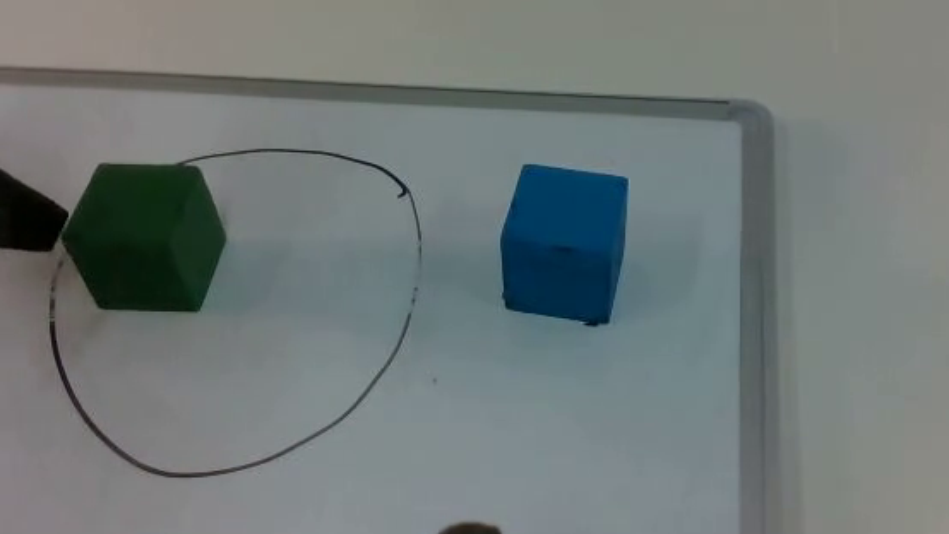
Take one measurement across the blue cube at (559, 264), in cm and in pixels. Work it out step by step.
Real size ≈ 6.7 cm
Endpoints: (552, 316), (572, 170)
Size in the image = √((572 − 552)² + (316 − 170)²) = 147 px
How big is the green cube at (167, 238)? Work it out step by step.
Real size ≈ 7.6 cm
Endpoints: (62, 238), (225, 238)
Size in the image = 225 − 62 = 163 px
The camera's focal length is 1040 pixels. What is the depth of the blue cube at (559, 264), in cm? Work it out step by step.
Depth = focal length × real size / size in the image = 1040 × 6.7 / 147 = 47.4 cm
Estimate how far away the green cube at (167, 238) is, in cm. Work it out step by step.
Depth = focal length × real size / size in the image = 1040 × 7.6 / 163 = 48.5 cm
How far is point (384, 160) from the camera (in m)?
0.563
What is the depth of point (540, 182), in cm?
47.0
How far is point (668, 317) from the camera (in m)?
0.483
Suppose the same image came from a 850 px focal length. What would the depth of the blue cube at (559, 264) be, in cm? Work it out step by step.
Depth = focal length × real size / size in the image = 850 × 6.7 / 147 = 38.7 cm
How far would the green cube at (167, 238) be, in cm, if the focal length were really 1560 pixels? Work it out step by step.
Depth = focal length × real size / size in the image = 1560 × 7.6 / 163 = 72.7 cm
